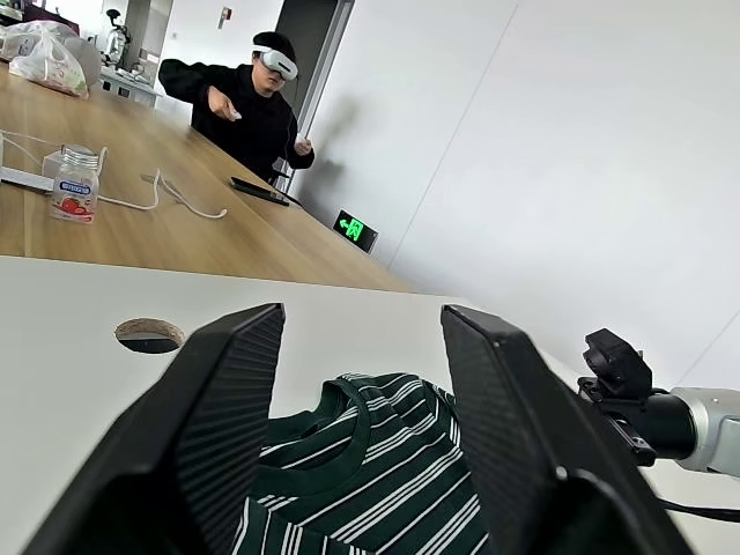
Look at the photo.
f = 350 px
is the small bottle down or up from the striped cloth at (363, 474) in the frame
up
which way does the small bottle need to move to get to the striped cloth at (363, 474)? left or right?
right
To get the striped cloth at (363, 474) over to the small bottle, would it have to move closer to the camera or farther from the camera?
farther
